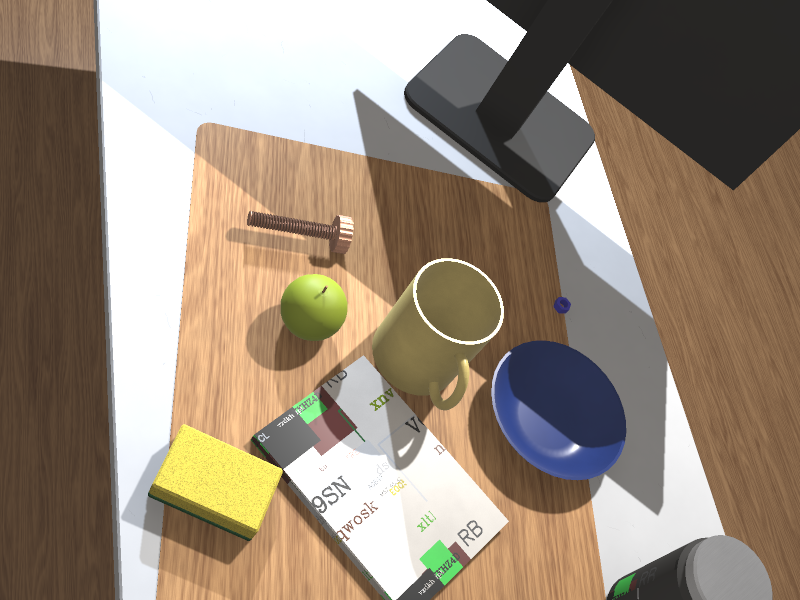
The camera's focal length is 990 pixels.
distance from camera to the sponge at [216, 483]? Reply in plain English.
I'd estimate 32.3 in.

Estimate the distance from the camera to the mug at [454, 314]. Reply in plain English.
Its depth is about 38.8 in.

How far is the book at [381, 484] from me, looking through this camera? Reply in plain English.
Depth: 35.1 in.

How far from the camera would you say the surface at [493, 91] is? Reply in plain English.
Close to 45.6 in.

